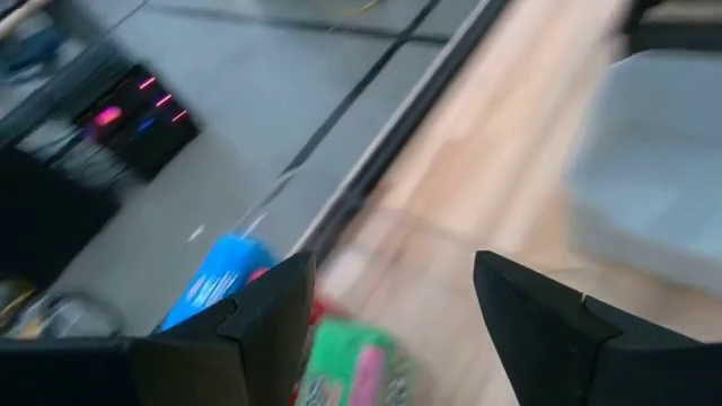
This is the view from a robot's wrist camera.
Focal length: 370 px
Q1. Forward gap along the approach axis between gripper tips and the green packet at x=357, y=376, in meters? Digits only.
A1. 0.033

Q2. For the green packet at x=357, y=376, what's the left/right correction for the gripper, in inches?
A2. left: 0.5

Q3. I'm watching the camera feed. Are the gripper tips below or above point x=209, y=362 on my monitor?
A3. above

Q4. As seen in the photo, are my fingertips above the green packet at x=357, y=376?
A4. yes

